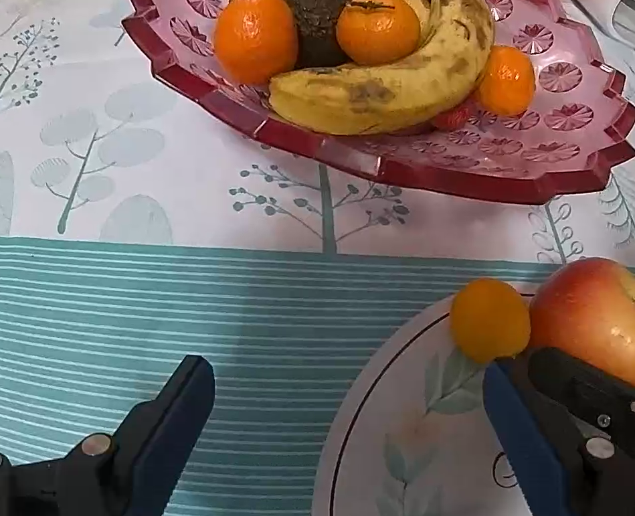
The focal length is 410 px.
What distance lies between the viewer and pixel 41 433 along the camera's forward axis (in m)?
0.126

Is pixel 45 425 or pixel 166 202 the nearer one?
pixel 45 425

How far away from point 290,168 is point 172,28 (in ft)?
0.296

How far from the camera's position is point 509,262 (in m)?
0.188

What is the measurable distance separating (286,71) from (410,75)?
55mm

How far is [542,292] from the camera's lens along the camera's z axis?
0.150 meters

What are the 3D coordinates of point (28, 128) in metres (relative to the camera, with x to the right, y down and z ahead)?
(-0.173, -0.075, 0.192)

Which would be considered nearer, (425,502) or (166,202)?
(425,502)

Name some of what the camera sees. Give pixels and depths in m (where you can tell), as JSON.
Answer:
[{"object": "apple", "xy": [604, 320], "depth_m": 0.121}, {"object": "pink glass fruit bowl", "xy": [507, 176]}, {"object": "banana", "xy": [400, 82], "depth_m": 0.161}]

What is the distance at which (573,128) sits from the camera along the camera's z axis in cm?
17.4

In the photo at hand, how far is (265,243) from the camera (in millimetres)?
177

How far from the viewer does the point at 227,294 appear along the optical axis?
0.538ft

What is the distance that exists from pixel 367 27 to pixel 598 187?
120mm

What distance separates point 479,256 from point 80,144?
0.215 m

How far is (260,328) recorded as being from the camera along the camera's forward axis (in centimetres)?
15.9

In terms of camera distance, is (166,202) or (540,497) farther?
(166,202)

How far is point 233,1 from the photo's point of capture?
0.155 meters

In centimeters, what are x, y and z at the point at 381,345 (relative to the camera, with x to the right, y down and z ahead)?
(2.5, 3.5, 16.2)
